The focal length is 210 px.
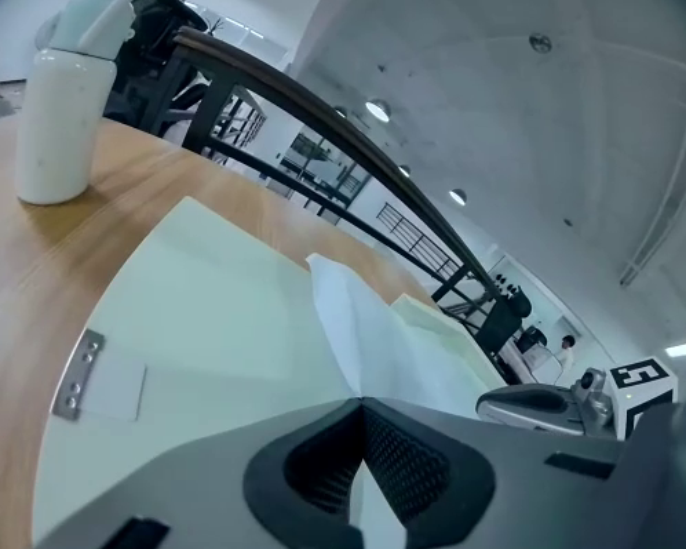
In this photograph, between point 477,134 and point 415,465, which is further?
point 477,134

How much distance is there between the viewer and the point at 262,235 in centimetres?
29.7

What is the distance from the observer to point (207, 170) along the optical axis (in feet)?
1.149

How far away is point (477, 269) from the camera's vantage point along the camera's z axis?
3.912 feet

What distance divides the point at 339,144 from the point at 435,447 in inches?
27.07

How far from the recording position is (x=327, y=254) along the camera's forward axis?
1.288ft

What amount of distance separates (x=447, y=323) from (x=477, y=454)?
13.69 inches

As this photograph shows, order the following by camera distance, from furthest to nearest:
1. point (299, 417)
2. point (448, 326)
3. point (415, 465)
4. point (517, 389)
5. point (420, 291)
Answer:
point (420, 291) → point (448, 326) → point (517, 389) → point (299, 417) → point (415, 465)

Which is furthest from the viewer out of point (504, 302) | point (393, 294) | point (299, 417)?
point (504, 302)

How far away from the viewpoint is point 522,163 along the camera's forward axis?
305.8cm

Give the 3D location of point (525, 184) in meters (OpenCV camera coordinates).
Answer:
(3.833, -2.062, 3.409)

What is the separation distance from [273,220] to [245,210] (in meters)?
0.052

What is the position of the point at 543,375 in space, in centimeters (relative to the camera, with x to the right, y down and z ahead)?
(169.4, 81.0, 117.7)

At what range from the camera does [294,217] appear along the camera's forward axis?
43.6 cm

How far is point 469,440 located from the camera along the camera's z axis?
0.052 meters

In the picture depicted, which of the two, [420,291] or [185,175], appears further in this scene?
[420,291]

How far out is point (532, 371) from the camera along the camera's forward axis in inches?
49.38

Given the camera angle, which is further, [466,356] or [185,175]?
[466,356]

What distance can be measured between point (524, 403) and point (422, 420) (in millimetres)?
161

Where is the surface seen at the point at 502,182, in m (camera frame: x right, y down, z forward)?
(3.646, -2.251, 3.958)

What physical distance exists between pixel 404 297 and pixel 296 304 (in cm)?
18.1

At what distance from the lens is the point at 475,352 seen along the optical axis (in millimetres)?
349

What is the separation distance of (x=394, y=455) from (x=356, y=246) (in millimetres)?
531
